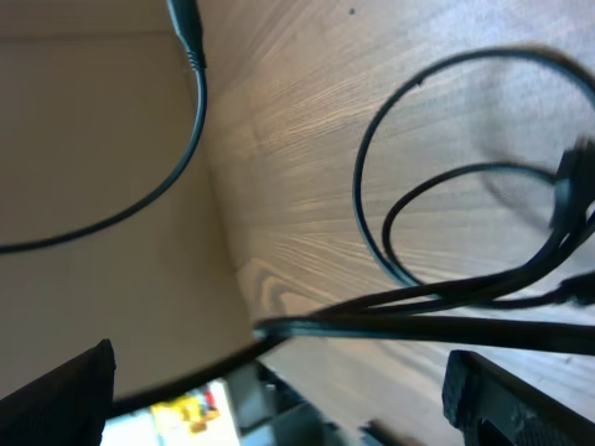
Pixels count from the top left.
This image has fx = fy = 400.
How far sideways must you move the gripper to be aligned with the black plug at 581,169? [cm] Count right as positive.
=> 14.9
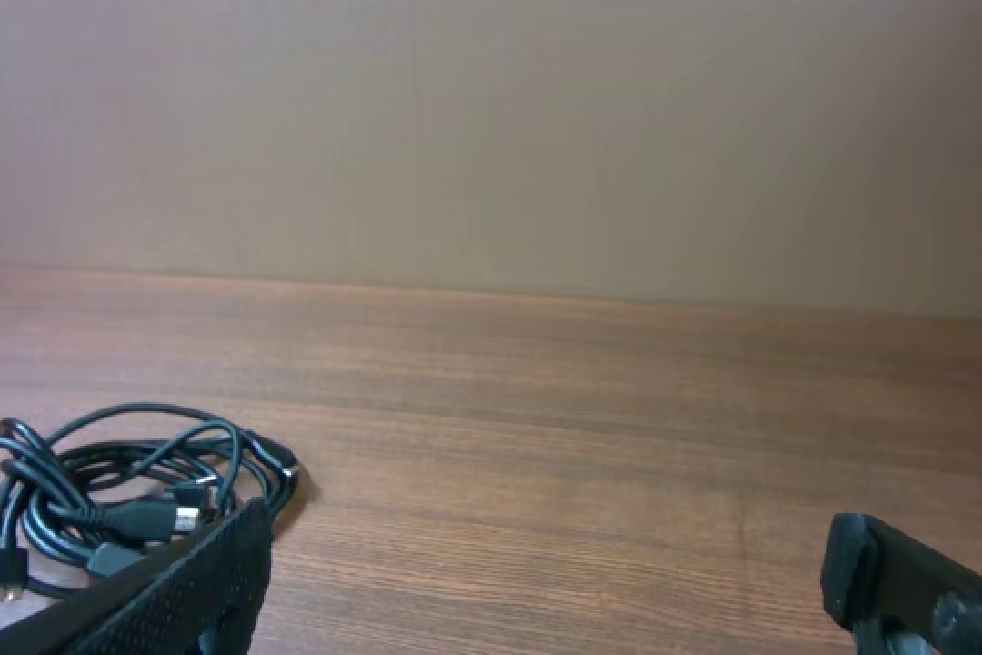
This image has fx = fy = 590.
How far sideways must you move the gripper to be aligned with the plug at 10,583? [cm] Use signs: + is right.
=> -24.4
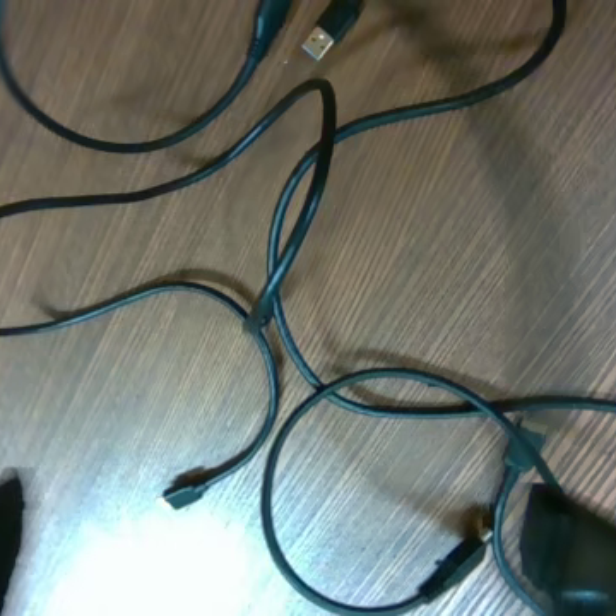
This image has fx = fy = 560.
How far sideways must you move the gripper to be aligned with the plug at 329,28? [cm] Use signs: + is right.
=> 2.4
